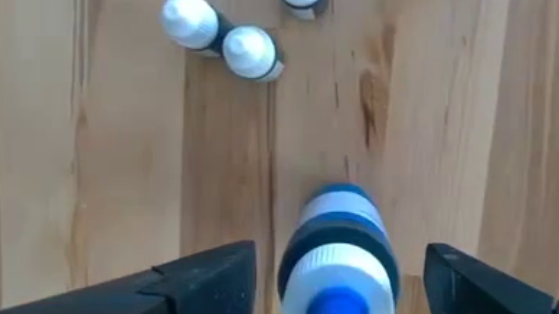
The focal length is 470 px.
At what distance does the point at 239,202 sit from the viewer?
0.206m

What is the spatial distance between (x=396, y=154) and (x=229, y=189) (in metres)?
0.074

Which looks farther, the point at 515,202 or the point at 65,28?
the point at 65,28

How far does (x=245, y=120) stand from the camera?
0.203 m

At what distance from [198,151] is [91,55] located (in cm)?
6.3

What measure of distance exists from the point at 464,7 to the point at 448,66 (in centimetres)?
2.4

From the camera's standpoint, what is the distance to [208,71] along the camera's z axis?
20.4cm

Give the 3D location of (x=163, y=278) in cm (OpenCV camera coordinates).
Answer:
(-1.9, 2.0, 7.6)

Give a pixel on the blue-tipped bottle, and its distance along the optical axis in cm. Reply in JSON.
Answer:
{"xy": [334, 280], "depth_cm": 10.5}

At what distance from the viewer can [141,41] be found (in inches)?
8.14

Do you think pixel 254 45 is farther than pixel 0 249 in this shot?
No

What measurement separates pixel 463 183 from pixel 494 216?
0.065ft

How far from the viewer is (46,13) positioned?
21.2cm

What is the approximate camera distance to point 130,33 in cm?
20.7

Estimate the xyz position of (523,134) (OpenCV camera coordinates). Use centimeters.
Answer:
(10.1, -0.9, 18.8)

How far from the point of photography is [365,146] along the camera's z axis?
197mm

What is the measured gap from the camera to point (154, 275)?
0.079 meters
